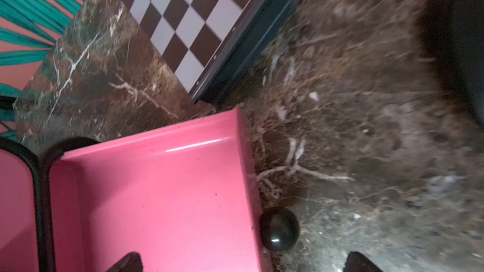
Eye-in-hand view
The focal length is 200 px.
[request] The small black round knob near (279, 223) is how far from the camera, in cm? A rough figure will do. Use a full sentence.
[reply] In this image, the depth of the small black round knob near (279, 223) is roughly 14 centimetres.
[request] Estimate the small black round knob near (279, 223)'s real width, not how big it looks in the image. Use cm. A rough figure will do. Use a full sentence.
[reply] The real width of the small black round knob near (279, 223) is roughly 3 centimetres.
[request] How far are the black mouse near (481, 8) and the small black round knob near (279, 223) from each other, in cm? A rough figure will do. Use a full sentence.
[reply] The straight-line distance between the black mouse near (481, 8) and the small black round knob near (279, 223) is 16 centimetres.
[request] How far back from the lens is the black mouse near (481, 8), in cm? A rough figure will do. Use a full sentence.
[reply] The camera sees the black mouse near (481, 8) at a depth of 11 centimetres.
